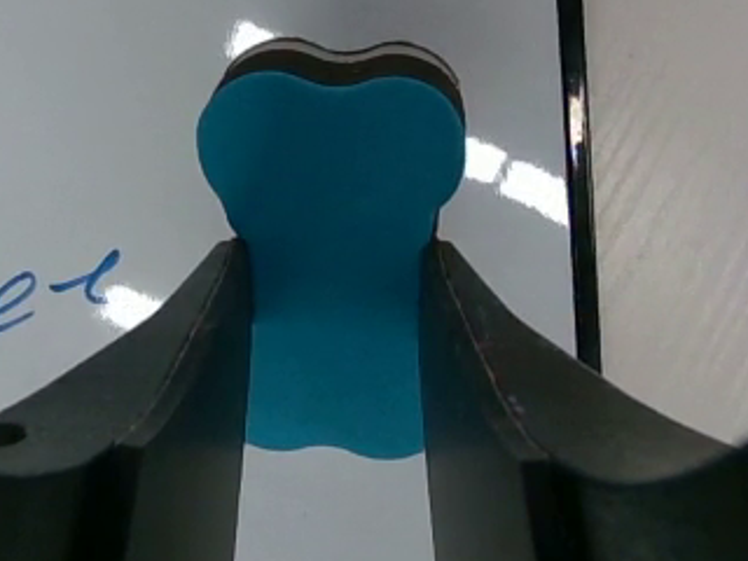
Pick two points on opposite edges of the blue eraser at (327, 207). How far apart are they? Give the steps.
True size ≈ 6.8 cm
Edge pixels: (318, 445), (334, 53)
Apparent size = √((334 − 318)² + (445 − 53)²) = 392 px
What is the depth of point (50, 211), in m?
0.221
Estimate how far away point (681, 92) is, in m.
0.211
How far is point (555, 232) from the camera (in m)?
0.218
